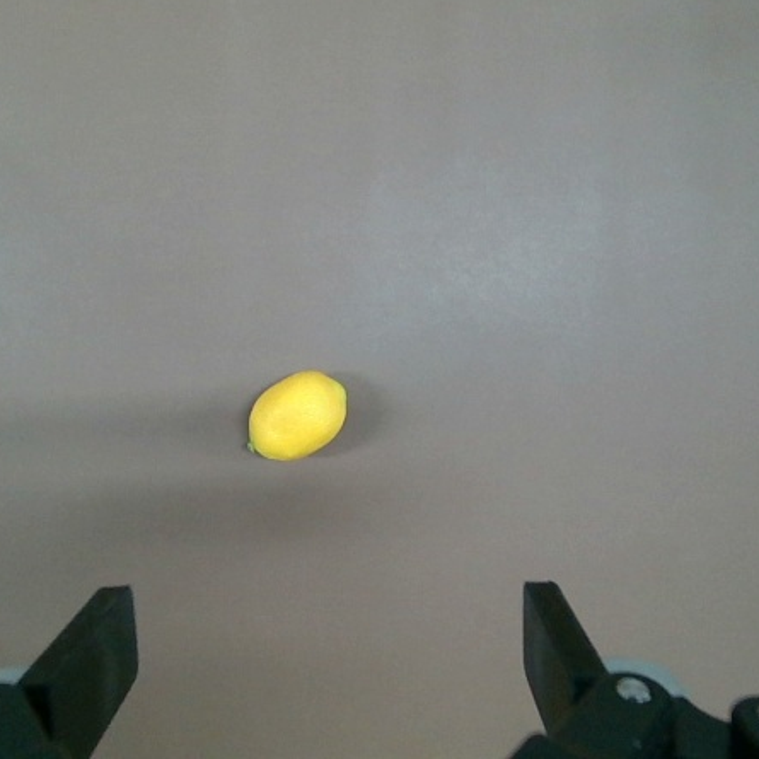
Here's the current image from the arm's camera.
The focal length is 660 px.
How big is the gap between the gripper tips and the lemon?
Approximately 36.3 cm
